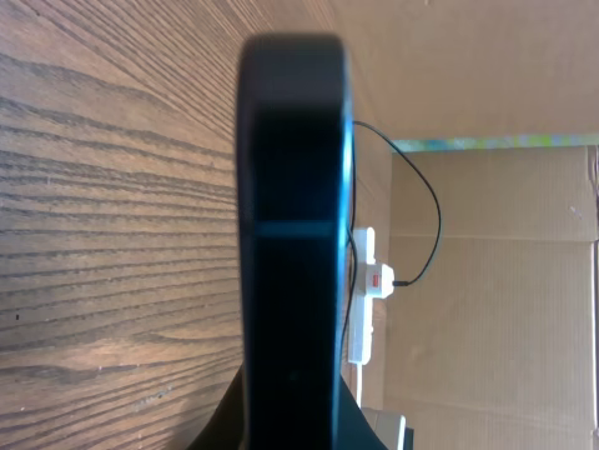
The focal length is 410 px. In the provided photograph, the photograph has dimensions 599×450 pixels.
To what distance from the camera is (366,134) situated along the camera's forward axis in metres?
0.72

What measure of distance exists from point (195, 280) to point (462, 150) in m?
0.89

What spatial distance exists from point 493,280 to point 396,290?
220 mm

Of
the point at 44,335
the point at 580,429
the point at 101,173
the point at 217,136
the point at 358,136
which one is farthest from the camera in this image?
the point at 580,429

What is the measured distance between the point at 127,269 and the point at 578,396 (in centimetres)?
97.2

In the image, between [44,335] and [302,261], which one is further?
[44,335]

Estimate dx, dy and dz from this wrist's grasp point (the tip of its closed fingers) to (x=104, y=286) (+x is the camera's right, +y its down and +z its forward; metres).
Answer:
(-0.084, -0.007, 0.081)

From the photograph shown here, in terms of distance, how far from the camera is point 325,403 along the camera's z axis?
0.06m

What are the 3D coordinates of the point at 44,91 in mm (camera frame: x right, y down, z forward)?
(-95, -49, 149)

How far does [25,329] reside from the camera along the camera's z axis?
143 millimetres

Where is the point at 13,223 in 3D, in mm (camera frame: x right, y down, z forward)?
(-100, -1, 139)

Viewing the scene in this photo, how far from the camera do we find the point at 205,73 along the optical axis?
0.25 metres

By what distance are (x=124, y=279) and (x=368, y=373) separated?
69.1 centimetres

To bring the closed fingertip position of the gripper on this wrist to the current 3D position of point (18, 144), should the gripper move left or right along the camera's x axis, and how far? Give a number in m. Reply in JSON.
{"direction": "left", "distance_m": 0.097}

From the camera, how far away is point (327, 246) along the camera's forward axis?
0.05 m

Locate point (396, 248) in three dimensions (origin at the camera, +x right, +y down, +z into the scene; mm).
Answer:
(240, 57, 1009)

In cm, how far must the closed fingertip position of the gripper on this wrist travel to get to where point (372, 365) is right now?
79.4

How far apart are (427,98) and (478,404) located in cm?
66.8

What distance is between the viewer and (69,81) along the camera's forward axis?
15.9 centimetres

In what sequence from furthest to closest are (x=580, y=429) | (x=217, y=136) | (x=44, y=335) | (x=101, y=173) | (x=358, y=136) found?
(x=580, y=429), (x=358, y=136), (x=217, y=136), (x=101, y=173), (x=44, y=335)

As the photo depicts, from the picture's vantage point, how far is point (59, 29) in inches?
6.09

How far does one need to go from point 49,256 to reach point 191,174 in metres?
0.10

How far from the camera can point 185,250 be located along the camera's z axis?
23.0cm

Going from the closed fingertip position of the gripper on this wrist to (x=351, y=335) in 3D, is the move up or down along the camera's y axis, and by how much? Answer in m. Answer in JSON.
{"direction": "down", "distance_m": 0.130}

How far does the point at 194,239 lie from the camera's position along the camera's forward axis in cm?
23.8

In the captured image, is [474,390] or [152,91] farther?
[474,390]

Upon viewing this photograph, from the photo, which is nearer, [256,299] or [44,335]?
[256,299]
